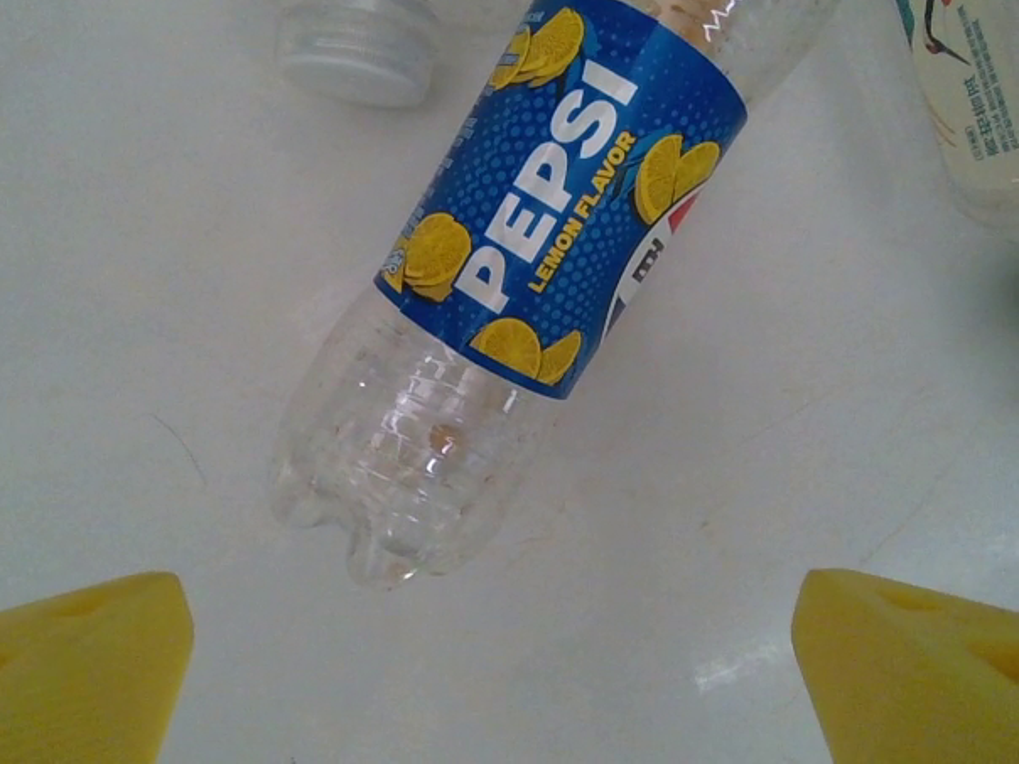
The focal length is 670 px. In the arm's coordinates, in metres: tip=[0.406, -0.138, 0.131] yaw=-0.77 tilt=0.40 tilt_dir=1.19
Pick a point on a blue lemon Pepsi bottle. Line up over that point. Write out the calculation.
Blue lemon Pepsi bottle: pixel (555, 208)
Spot straight below the gripper: (548, 444)
Error right in the image ≈ 0.006 m
Error up in the image ≈ 0.061 m
Image right, in the arm's axes = (cos(yaw), sin(yaw)) = (cos(-0.77), sin(-0.77)) = (0.718, -0.696)
Image up, in the arm's axes = (-sin(yaw), cos(yaw)) = (0.696, 0.718)
Move = error right × image right + error up × image up = 0.006 × (0.718, -0.696) + 0.061 × (0.696, 0.718) = (0.047, 0.040) m
Target = tip + move = (0.406, -0.138) + (0.047, 0.040) = (0.453, -0.098) m
Length of the move = √(0.047² + 0.040²) = 0.062 m
Lined up before the move (within 0.02 m)? 0.062 ≥ 0.02, so no
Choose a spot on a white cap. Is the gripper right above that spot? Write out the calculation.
White cap: pixel (356, 31)
Spot straight below the gripper: (548, 444)
Error right in the image ≈ -0.040 m
Error up in the image ≈ 0.106 m
Image right, in the arm's axes = (cos(yaw), sin(yaw)) = (cos(-0.77), sin(-0.77)) = (0.718, -0.696)
Image up, in the arm's axes = (-sin(yaw), cos(yaw)) = (0.696, 0.718)
Move = error right × image right + error up × image up = -0.040 × (0.718, -0.696) + 0.106 × (0.696, 0.718) = (0.045, 0.104) m
Target = tip + move = (0.406, -0.138) + (0.045, 0.104) = (0.451, -0.034) m
Length of the move = √(0.045² + 0.104²) = 0.113 m
Lined up (within 0.02 m)? 0.113 ≥ 0.02, so no
